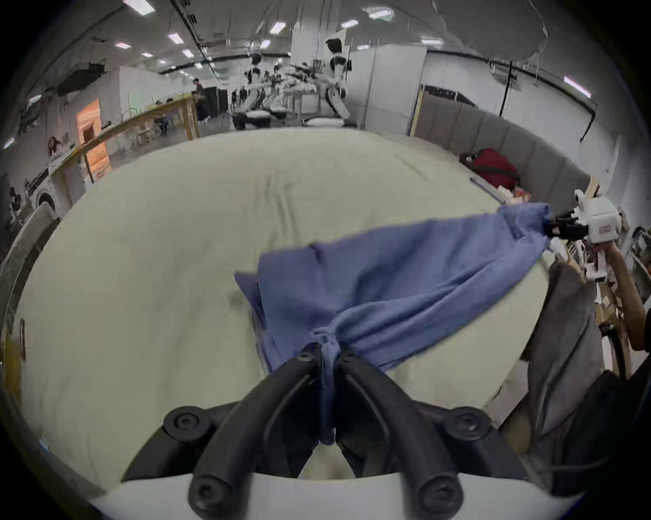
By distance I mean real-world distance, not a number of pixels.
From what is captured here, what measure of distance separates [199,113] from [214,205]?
8.072 meters

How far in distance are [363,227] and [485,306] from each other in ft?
0.598

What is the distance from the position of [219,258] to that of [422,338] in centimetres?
20.9

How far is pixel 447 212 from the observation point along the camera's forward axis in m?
0.317

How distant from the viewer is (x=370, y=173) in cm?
39.5

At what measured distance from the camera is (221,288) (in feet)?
0.520

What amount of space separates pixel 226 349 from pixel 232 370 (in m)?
0.017

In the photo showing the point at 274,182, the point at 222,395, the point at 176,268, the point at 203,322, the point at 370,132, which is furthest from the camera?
the point at 370,132

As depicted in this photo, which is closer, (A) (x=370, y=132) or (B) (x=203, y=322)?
(B) (x=203, y=322)

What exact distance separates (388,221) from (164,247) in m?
0.302

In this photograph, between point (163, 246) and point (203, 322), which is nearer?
point (203, 322)

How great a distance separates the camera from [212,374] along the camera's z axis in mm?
107

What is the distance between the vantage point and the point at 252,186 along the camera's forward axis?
0.304 m

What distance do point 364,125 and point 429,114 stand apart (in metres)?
2.433

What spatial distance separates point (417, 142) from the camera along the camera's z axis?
916 mm

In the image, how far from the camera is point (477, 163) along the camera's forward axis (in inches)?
25.92

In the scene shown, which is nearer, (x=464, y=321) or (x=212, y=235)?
(x=464, y=321)

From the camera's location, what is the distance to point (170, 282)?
15.6cm

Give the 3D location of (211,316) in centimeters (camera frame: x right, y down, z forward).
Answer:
(-9.6, 4.7, 13.9)

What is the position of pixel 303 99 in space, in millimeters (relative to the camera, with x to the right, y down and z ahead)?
(-491, -3525, 3222)

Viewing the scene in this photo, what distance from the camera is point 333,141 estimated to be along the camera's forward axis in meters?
0.609

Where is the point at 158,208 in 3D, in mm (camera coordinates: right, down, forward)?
(-296, -93, 250)

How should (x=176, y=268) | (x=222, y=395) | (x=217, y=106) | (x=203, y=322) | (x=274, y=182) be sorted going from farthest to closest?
(x=217, y=106) > (x=274, y=182) > (x=176, y=268) > (x=203, y=322) > (x=222, y=395)
